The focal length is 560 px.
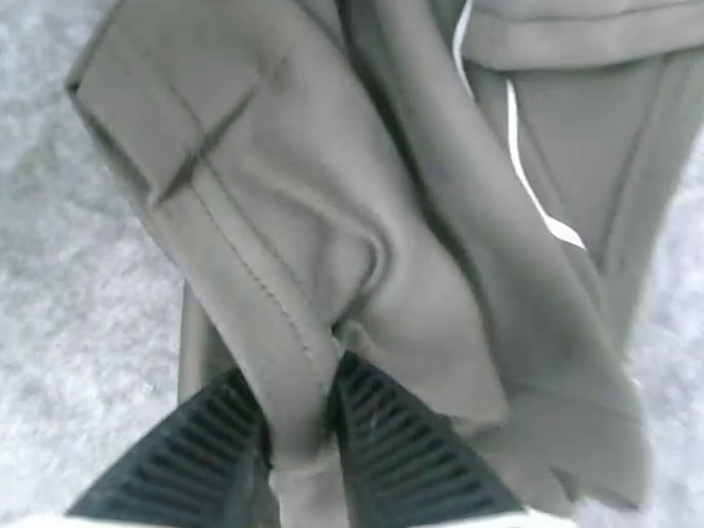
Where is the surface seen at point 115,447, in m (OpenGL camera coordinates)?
(-0.076, -0.059, -0.182)

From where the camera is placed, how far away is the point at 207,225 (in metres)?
0.130

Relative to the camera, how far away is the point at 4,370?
6.66 inches

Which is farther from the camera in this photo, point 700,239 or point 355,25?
point 700,239

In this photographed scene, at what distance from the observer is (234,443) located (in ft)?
0.370

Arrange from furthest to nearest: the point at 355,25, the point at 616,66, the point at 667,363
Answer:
the point at 667,363 > the point at 616,66 > the point at 355,25

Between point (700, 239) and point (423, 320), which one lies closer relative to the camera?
point (423, 320)

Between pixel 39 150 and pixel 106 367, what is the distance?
66mm

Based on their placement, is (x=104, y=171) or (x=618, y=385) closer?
(x=104, y=171)

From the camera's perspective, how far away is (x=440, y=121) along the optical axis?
0.148 meters

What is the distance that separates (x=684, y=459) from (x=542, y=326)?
9.7 centimetres

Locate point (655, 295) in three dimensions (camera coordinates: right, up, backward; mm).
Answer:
(101, -10, -188)

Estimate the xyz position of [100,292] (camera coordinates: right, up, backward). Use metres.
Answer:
(-0.074, -0.008, -0.165)

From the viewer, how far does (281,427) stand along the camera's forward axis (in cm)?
12.7

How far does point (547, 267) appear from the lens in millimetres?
161

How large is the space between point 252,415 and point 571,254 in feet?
0.367

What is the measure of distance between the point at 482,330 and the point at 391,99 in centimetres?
7.2

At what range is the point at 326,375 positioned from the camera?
13.4cm

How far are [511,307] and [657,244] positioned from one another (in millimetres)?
57

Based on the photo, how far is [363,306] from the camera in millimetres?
153

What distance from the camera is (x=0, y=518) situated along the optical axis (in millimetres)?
185

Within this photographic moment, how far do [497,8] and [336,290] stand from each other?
8.9cm

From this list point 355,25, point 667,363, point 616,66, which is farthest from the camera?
point 667,363
